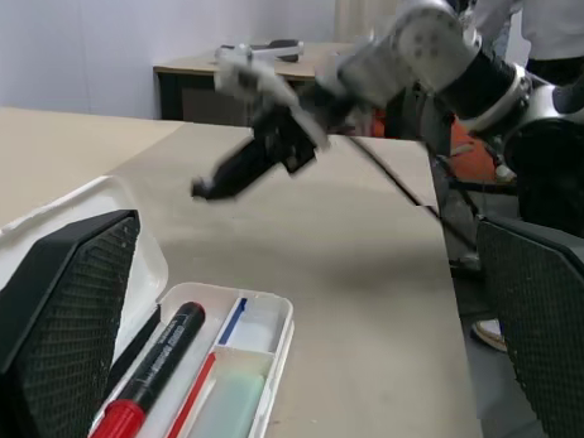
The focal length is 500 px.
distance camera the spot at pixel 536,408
3.3 inches
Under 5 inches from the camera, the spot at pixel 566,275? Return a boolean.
true
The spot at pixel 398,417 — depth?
10.3 inches
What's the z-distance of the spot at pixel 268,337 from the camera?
12.2 inches
